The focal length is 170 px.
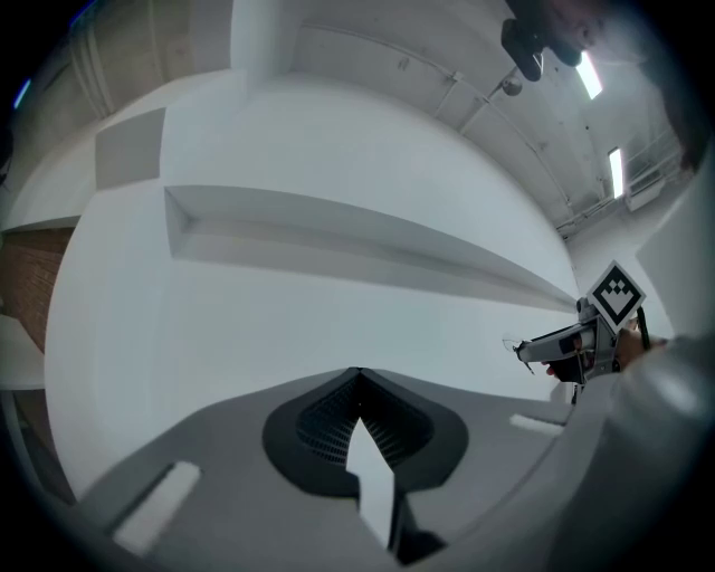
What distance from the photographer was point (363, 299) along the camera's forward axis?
1.630 feet

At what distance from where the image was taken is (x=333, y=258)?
50.6 centimetres

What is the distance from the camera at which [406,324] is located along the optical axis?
0.515 meters

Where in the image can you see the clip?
(518, 352)

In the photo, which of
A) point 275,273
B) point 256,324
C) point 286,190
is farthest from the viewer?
point 275,273

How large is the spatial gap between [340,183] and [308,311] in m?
0.345

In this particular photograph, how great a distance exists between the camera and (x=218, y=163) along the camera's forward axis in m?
0.311

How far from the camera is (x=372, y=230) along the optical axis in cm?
48.6

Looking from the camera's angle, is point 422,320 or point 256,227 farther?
point 422,320

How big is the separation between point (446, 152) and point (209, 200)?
3.497 ft

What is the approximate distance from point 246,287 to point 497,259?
91.3cm

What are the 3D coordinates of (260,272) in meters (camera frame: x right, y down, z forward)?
(-0.268, -0.038, 0.431)

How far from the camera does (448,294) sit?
1.982ft

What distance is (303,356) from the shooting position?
40.5 centimetres

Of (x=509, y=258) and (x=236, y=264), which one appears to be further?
(x=509, y=258)

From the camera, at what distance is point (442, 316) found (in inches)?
22.35

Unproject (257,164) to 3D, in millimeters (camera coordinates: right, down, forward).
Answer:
(-257, -312, 342)

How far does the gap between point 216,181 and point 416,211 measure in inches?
20.93
